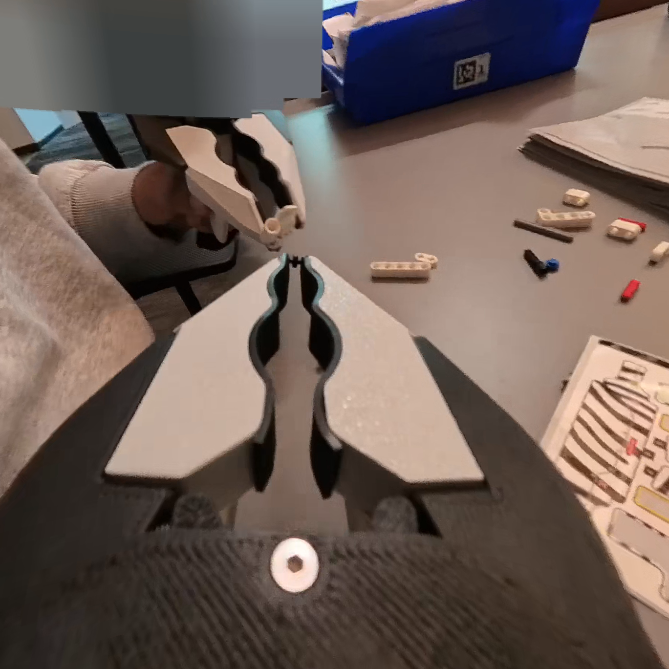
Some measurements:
Range to the surface at (623,342)? Report lengths in inches. No need to be exact. Reply in plain English.
The distance from the camera to the surface at (623,342) is 9 in.
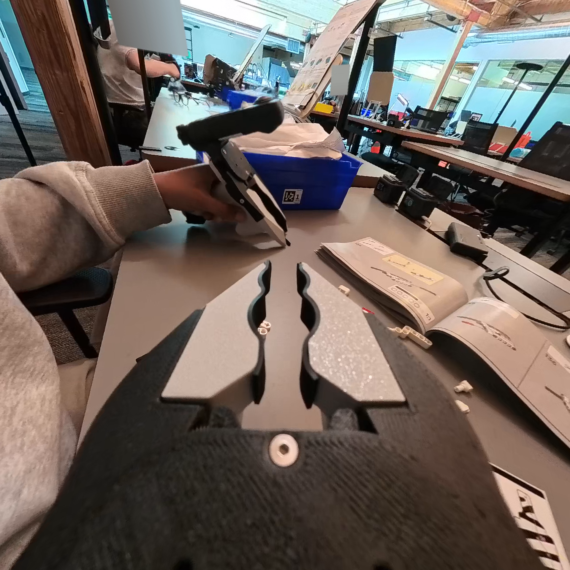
Range to the surface at (217,293)? Report lengths in inches. No need to be exact. Reply in plain English.
The distance from the camera to the surface at (217,293) is 11 in.
